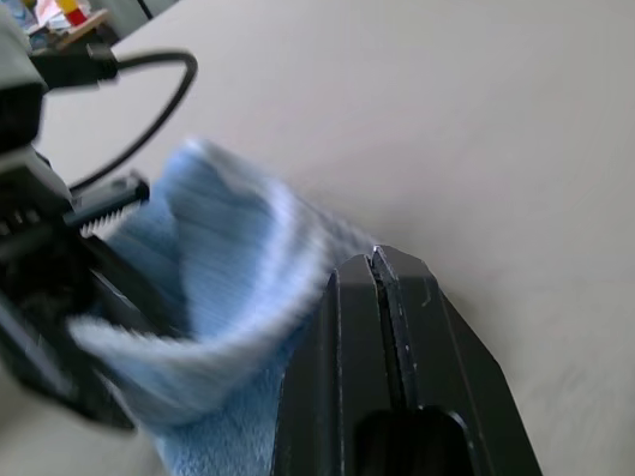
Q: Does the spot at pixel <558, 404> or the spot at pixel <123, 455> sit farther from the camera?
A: The spot at pixel <123, 455> lies farther out.
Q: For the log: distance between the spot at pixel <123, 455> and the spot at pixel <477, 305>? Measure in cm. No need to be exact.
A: About 15 centimeters apart.
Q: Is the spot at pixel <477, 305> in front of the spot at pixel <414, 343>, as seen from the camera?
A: No
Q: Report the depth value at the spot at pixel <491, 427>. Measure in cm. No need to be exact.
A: Estimated at 6 centimeters.
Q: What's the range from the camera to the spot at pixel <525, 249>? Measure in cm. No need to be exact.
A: About 18 centimeters.
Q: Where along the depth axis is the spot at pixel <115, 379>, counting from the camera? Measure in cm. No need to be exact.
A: Maybe 15 centimeters.
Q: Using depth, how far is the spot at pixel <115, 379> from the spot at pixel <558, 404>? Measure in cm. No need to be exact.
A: Roughly 14 centimeters.
